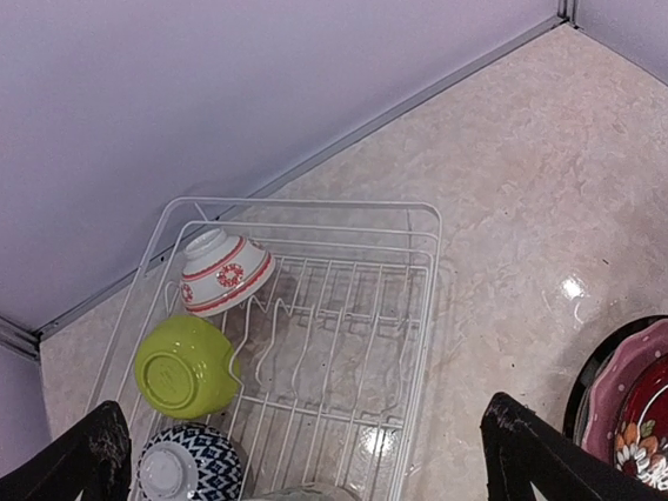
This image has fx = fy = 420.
Q1. To get the pink dotted plate at (599,429) centred in the shot as soon as possible, should the camera turn left or right?
A1. right

Q2. Does the pink dotted plate at (599,429) come after or before the image centre in a right-to-left scan?
A2. before

